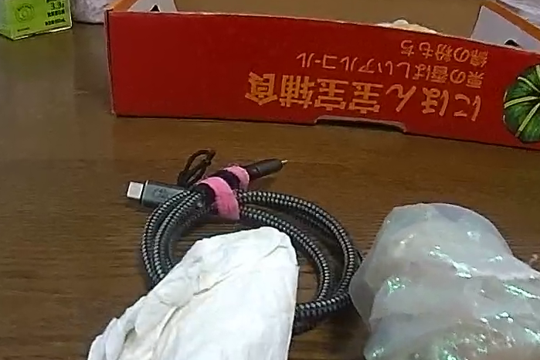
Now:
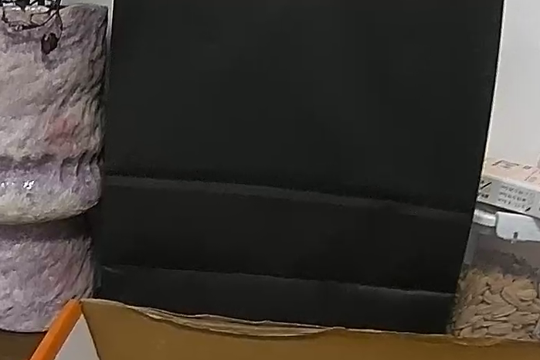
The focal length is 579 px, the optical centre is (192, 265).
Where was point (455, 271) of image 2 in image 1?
out of view
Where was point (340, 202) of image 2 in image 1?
out of view
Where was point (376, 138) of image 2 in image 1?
out of view
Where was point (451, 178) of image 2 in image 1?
out of view
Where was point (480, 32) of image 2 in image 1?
out of view
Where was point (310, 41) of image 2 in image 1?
out of view
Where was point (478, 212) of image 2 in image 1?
out of view
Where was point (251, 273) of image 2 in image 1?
out of view
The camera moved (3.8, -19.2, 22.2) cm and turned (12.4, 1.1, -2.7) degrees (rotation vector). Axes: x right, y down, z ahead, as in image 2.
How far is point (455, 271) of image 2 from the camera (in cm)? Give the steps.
In image 1: out of view, so can't triangulate
Depth by eye ~ 38.1 cm
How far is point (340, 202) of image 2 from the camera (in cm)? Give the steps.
In image 1: out of view, so can't triangulate
Depth by eye ~ 37.2 cm
